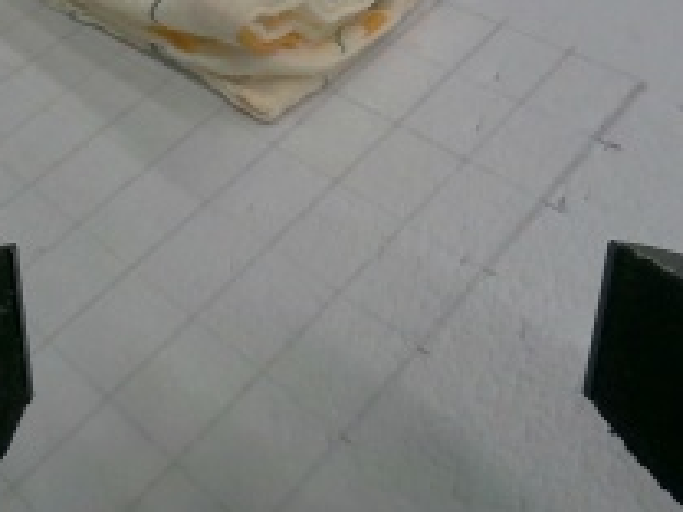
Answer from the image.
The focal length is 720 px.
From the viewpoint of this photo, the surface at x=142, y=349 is 14.2 centimeters away.
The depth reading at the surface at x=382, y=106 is 18.3 centimeters.
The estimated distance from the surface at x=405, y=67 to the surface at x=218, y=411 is 10.6 centimeters.
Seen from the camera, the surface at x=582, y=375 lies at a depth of 14.0 centimeters.
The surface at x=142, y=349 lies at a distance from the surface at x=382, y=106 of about 8.6 centimeters.
